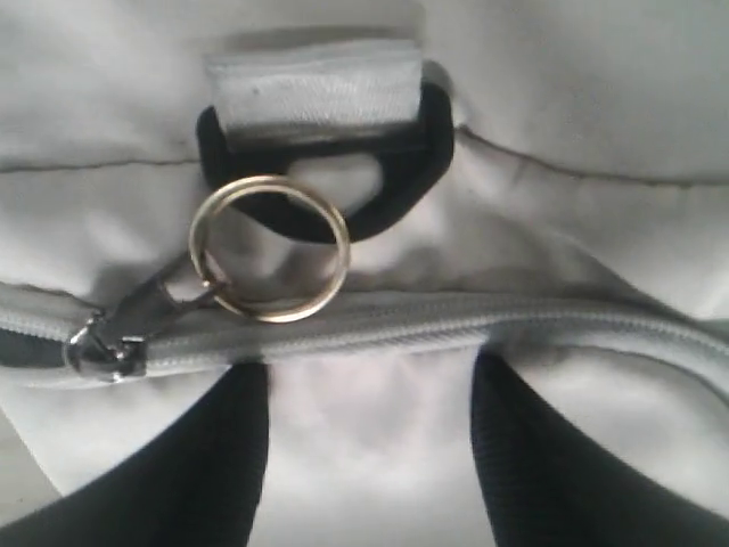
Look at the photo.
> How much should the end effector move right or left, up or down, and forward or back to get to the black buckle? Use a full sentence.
The arm brings its fingertips to the black buckle by translating the gripper 0.3 inches to the right, 2.1 inches up and 0.2 inches back.
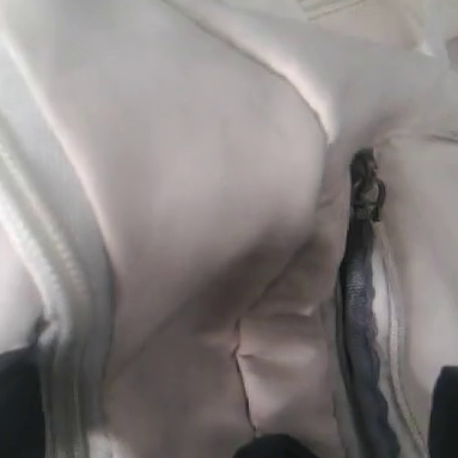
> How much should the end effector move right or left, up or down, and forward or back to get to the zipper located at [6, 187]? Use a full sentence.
The arm brings its fingertips to the zipper located at [6, 187] by translating the gripper 1.6 inches to the left, 1.8 inches up and 0.1 inches forward.
